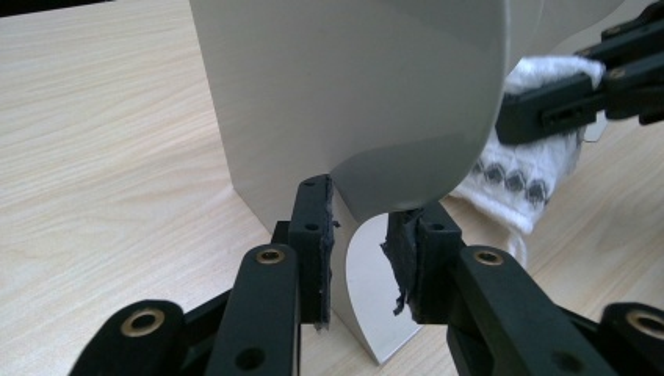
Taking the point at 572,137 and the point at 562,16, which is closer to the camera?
the point at 572,137

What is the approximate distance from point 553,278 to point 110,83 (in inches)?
14.40

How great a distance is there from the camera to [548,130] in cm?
15.4

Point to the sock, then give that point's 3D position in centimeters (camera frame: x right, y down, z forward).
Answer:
[522,166], at (9.3, -1.0, 16.5)

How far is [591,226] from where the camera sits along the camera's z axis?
0.214 m

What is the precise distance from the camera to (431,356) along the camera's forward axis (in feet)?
0.519

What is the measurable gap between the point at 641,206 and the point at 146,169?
13.23 inches

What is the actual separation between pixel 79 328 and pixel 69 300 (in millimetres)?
18

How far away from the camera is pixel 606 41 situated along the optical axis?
6.55 inches

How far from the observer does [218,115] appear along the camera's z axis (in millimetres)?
188

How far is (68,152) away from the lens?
23.7 cm

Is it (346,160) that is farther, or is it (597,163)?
(597,163)

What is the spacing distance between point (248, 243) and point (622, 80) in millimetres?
191

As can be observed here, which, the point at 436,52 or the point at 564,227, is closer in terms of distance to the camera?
the point at 436,52

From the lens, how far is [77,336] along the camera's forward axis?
0.157 meters

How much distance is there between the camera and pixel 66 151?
23.8cm

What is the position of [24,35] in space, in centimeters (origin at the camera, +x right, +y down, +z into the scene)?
(-31.8, -15.8, 35.0)

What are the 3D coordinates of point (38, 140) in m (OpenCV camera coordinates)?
(-0.213, -0.035, 0.244)
